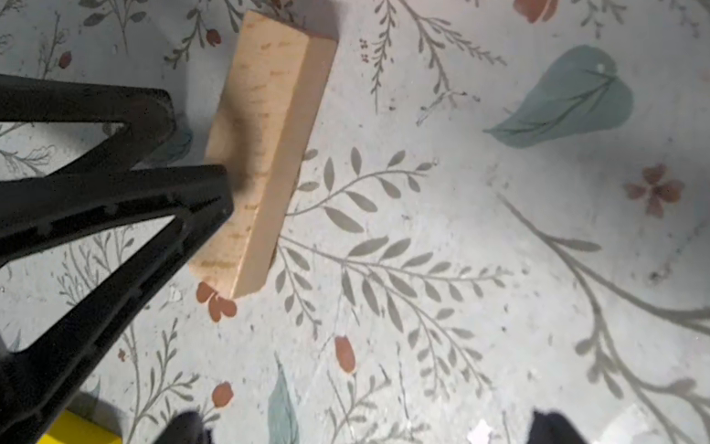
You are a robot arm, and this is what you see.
How far does the spot at pixel <135, 283> lie from the point of view of this shot? Tell me briefly.
Answer:
Roughly 16.4 centimetres.
From where this photo was taken, how far away is the spot at pixel <209, 1>? Answer in a sentence.
Answer:
It's roughly 19.4 centimetres from the lens.
I'd like the distance from the camera to the spot at pixel <301, 36>. Tell me briefly.
Answer:
Estimated at 16.1 centimetres.
depth from camera for the spot at pixel <623, 51>
Answer in a sentence.
Answer:
The spot at pixel <623, 51> sits about 13.5 centimetres away.
Under 6.7 centimetres from the camera, the spot at pixel <570, 258>? Return a boolean.
Answer:
False
Estimate how far from the lens the spot at pixel <577, 210> is. Answer in a sentence.
Answer:
I'd estimate 14.5 centimetres.
What's the depth to the spot at pixel <521, 47>? Answer in a sentence.
Answer:
It's 14.6 centimetres away.
